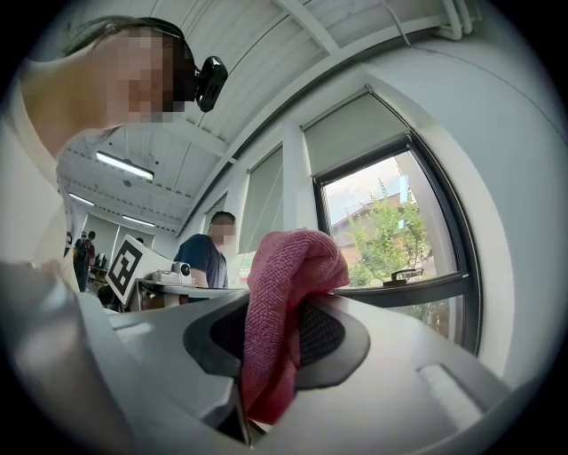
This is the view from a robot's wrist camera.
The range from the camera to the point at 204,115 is 48.9 inches.
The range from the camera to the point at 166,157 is 66.6 inches.
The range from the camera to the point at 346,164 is 32.5 inches.
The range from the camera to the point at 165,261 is 5.5 inches.
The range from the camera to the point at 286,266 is 2.7 inches.
